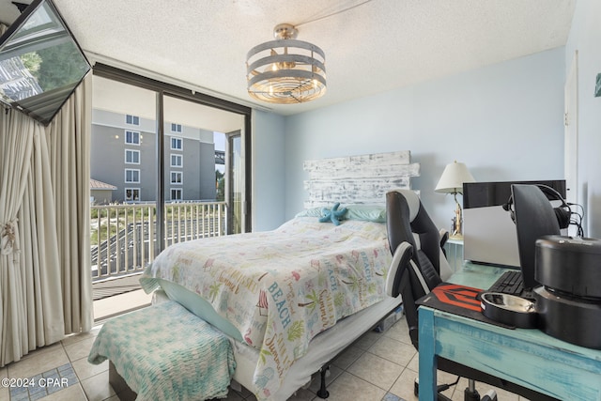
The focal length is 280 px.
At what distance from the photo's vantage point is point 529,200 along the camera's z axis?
86cm

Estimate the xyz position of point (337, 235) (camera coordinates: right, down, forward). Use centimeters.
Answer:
(37, 35, 280)

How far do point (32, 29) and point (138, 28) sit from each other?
93 cm

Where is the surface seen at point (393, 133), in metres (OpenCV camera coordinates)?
(1.15, -0.82, 3.40)

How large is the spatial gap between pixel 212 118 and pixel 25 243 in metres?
2.71

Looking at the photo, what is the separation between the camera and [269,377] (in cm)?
135

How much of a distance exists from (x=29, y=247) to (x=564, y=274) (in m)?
3.04

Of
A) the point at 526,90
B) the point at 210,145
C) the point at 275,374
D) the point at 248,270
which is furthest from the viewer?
the point at 210,145

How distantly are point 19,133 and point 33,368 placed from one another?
5.58 ft

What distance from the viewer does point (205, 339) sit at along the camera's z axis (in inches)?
61.6

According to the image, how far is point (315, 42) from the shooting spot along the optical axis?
2330mm

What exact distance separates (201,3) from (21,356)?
2872 millimetres

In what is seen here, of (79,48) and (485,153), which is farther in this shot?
(485,153)

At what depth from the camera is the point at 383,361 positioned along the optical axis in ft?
6.57

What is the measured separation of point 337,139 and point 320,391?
3.06 meters

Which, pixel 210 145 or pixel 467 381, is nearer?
pixel 467 381

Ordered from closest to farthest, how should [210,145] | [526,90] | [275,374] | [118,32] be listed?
[275,374], [118,32], [526,90], [210,145]

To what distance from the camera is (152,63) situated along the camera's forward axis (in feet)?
8.86

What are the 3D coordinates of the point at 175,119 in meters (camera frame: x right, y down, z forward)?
(-1.79, -1.15, 3.96)

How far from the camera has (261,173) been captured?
13.7 feet

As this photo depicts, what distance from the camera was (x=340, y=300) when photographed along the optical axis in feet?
5.94

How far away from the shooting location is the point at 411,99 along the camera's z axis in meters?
3.25

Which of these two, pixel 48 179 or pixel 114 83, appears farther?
pixel 114 83
